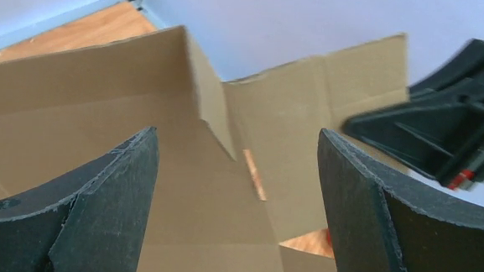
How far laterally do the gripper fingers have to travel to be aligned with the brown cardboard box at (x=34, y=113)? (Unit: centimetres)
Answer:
15.0 cm left
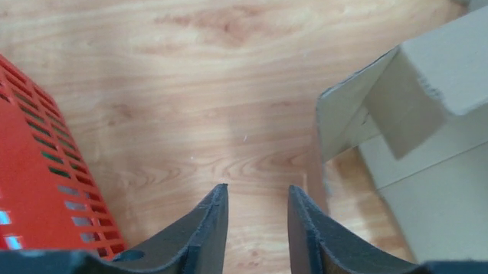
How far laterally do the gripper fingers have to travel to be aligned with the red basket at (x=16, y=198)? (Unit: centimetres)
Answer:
14.0 cm left
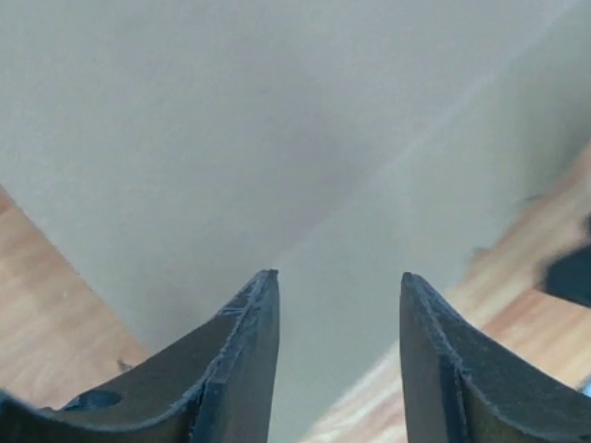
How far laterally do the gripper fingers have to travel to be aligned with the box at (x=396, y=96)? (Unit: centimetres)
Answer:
3.1 cm right
